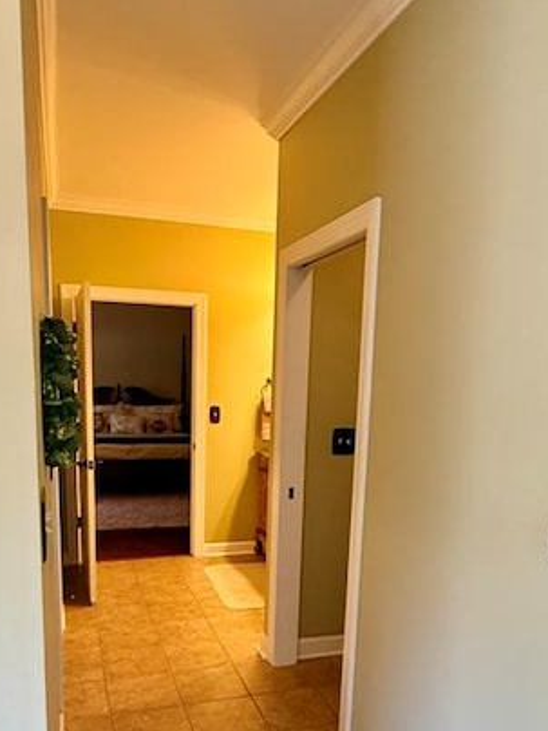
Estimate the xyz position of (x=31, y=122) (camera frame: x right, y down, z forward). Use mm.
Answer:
(-520, -495, 1513)

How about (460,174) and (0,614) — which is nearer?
(0,614)

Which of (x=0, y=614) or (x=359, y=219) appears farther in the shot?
(x=359, y=219)

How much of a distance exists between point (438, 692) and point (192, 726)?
4.14 ft

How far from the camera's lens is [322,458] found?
10.5 feet

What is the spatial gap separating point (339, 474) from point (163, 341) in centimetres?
568

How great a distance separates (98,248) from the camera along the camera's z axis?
188 inches

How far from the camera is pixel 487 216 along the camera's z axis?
1.72 metres

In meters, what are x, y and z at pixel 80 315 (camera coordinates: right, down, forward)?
(-1.20, -0.26, 4.14)

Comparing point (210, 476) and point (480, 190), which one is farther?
point (210, 476)

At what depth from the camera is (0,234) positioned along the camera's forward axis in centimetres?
109

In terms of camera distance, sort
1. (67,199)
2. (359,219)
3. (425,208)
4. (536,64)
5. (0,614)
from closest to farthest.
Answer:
(0,614)
(536,64)
(425,208)
(359,219)
(67,199)

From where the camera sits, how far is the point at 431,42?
6.73 ft

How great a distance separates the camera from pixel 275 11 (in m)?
2.39

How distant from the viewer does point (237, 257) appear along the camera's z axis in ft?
16.9

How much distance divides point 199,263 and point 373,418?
10.1ft

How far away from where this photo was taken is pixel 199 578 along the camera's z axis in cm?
448

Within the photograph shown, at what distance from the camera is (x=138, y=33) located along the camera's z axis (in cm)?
252

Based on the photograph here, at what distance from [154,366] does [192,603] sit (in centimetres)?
491

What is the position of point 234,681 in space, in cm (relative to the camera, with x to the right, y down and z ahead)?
(-20, 155, 294)

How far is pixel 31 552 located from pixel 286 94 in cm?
240

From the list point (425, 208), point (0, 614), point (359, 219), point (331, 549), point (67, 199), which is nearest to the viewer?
point (0, 614)

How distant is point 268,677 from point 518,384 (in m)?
2.17
